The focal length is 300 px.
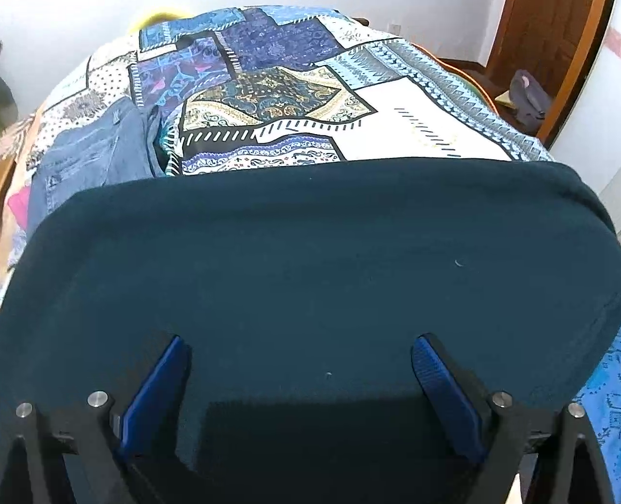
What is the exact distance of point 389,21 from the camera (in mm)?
1324

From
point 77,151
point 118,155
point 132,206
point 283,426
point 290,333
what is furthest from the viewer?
point 77,151

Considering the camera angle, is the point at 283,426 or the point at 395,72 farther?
the point at 395,72

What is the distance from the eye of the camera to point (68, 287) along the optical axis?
0.470ft

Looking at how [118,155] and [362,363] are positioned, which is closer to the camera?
[362,363]

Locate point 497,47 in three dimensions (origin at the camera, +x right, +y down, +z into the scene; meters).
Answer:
(1.378, -1.491, 1.459)

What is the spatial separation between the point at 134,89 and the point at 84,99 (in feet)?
0.378

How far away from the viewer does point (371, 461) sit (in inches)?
3.70

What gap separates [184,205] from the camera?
0.169 m

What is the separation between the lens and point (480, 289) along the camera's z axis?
0.144m

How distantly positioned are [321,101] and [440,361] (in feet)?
1.205

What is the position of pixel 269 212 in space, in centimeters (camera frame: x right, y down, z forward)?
(-2.3, -2.2, 16.6)

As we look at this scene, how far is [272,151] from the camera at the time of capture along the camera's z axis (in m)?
0.287

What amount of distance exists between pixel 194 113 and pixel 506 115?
186.4 centimetres

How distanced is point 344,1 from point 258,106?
144.1 cm

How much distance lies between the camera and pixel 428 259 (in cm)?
16.1

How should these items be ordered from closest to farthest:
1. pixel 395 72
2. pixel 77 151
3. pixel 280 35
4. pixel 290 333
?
pixel 290 333
pixel 77 151
pixel 395 72
pixel 280 35

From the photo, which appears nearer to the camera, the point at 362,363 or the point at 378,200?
the point at 362,363

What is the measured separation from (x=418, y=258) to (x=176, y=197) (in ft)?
0.488

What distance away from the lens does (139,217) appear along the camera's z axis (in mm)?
167

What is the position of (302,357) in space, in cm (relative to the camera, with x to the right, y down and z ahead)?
(-0.3, 4.7, 12.8)

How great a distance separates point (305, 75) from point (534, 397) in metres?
0.492

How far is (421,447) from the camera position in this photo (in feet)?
0.313
